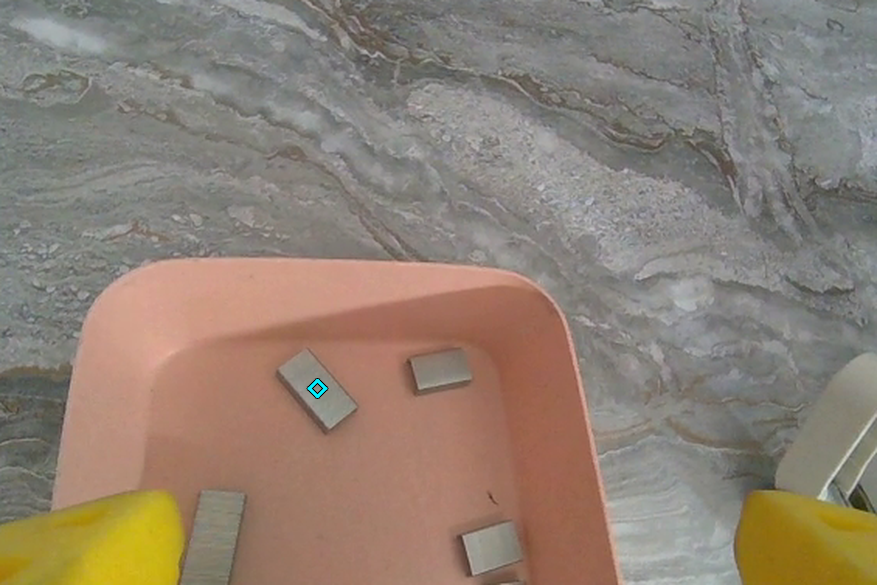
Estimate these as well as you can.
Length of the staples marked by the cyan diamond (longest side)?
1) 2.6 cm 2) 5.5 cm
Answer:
1
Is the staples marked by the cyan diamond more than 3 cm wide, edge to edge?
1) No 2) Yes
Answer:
1
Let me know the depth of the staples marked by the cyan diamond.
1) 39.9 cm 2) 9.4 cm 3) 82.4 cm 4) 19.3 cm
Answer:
4
